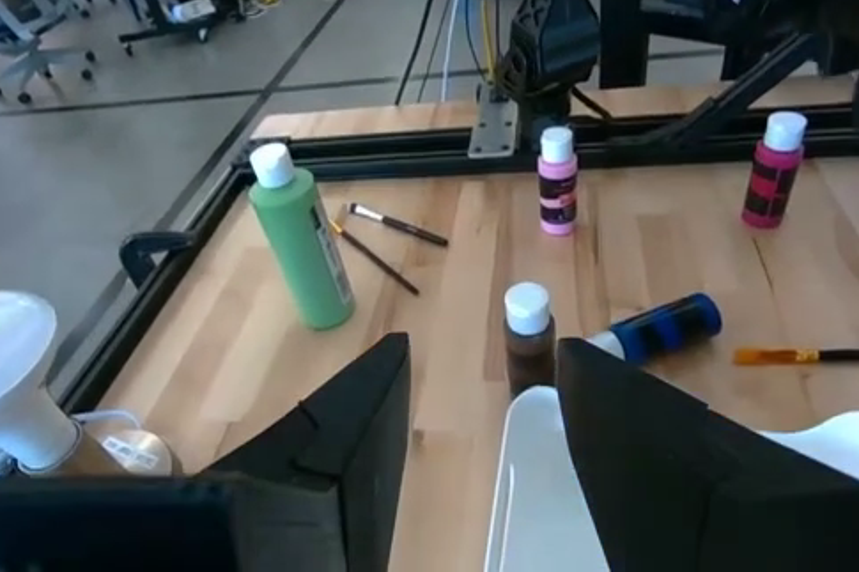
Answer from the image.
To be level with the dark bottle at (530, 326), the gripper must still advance twenty-two centimetres.
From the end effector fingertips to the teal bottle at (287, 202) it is thirty-three centimetres.
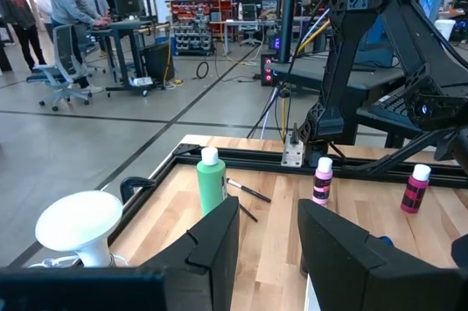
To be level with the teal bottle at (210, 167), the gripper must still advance thirty-five centimetres.
